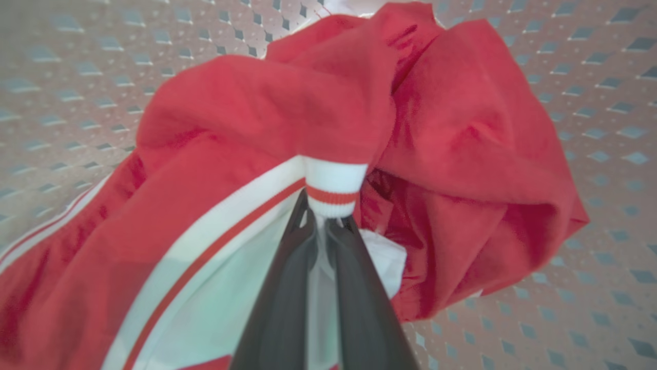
more distant of the surface at (570, 305) / the basket floor at (62, 77):
The surface at (570, 305).
estimated depth of the surface at (232, 19):
4.4 in.
the surface at (158, 30) z distance from camera:
3.6 in.
range to the surface at (208, 37):
4.3 in.
nearest to cam (the surface at (478, 322)|the surface at (584, 109)):
The surface at (584, 109).
depth to the surface at (154, 78):
4.2 in.
d(the surface at (570, 305), the basket floor at (62, 77)):
8.7 in.
